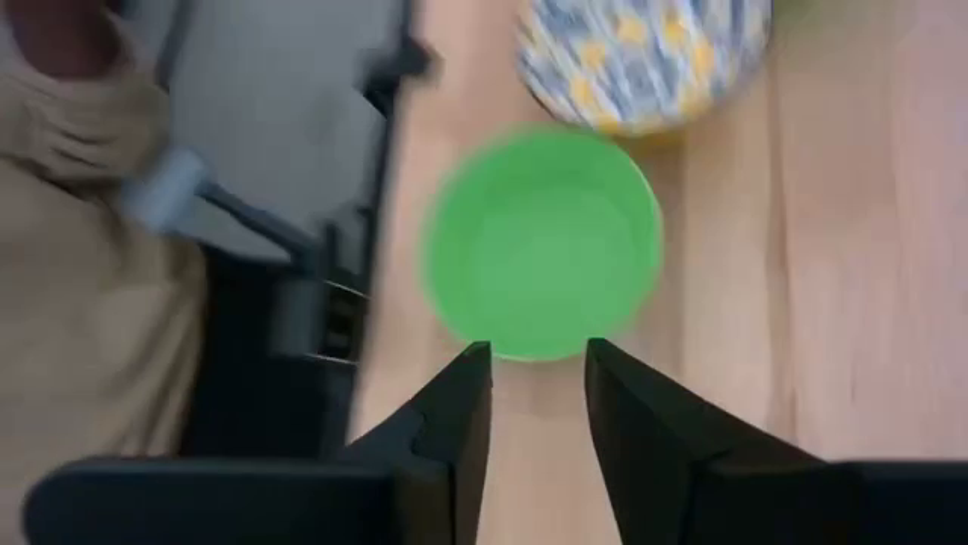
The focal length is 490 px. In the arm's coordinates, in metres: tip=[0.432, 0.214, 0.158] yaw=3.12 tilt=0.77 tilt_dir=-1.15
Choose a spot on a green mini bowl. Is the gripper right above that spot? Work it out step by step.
Green mini bowl: pixel (542, 259)
Spot straight below the gripper: (623, 404)
Error right in the picture ≈ -0.036 m
Error up in the picture ≈ 0.077 m
Picture right, in the arm's axes = (cos(yaw), sin(yaw)) = (cos(3.12), sin(3.12)) = (-1.000, 0.022)
Picture up, in the arm's axes = (-sin(yaw), cos(yaw)) = (-0.022, -1.000)
Move = error right · picture right + error up · picture up = -0.036 · (-1.000, 0.022) + 0.077 · (-0.022, -1.000) = (0.034, -0.078) m
New position = tip + move = (0.432, 0.214) + (0.034, -0.078) = (0.466, 0.136) m
Length of the move = √(0.034² + (-0.078)²) = 0.085 m
Lined up (within 0.02 m)? 0.085 ≥ 0.02, so no
